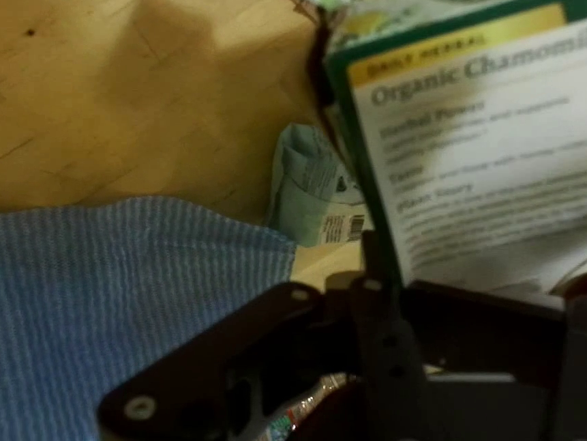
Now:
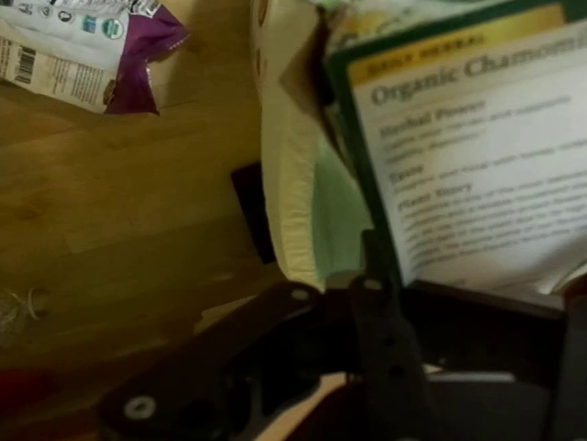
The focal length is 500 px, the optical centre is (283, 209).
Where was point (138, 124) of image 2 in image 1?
hidden
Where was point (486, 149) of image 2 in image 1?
moved
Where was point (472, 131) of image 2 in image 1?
moved
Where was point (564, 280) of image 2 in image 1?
moved
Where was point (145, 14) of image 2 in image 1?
hidden
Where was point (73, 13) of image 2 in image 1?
hidden
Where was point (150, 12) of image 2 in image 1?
hidden
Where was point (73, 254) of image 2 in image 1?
hidden
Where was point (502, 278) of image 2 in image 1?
moved
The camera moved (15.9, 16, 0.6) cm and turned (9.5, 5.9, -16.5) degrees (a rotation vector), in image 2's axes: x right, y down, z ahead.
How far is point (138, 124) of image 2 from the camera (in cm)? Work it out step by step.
Match in image 1: hidden, so can't triangulate
Depth: about 39.8 cm
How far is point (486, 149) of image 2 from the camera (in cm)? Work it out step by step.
Match in image 1: it moved, so can't triangulate
Depth: about 10.8 cm
